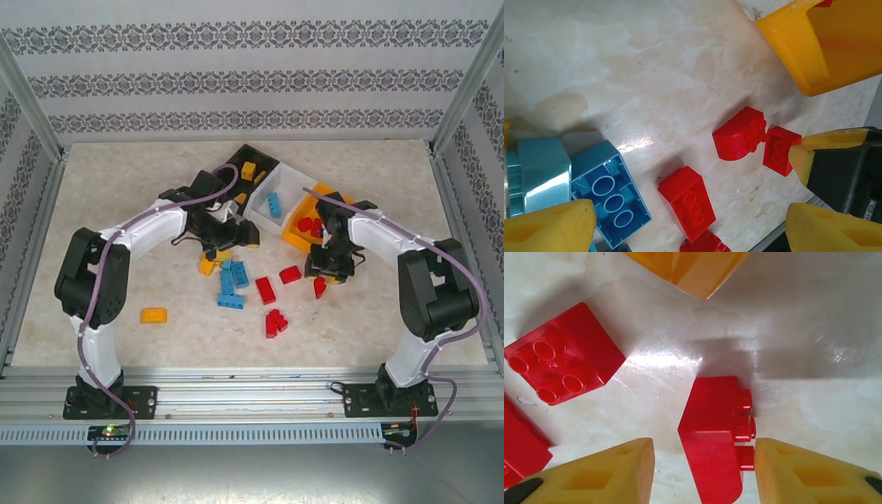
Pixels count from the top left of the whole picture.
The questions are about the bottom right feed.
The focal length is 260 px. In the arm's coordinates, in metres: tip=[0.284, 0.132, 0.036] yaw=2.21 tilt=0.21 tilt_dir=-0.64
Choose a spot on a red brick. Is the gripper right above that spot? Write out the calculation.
Red brick: at (713, 444)
Where the gripper would land: (705, 446)
Error right in the picture: about 0.003 m
Error up in the picture: about 0.002 m
Picture right, in the arm's axes = (cos(yaw), sin(yaw)) = (cos(2.21), sin(2.21)) = (-0.597, 0.803)
Picture up, in the arm's axes = (-sin(yaw), cos(yaw)) = (-0.803, -0.597)
Move = error right * picture right + error up * picture up = 0.003 * (-0.597, 0.803) + 0.002 * (-0.803, -0.597) = (-0.003, 0.001) m
Target = tip + move = (0.284, 0.132) + (-0.003, 0.001) = (0.281, 0.133) m
Length of the move = sqrt((-0.003)^2 + 0.001^2) = 0.003 m
Lined up (within 0.02 m)? 0.003 < 0.02, so yes
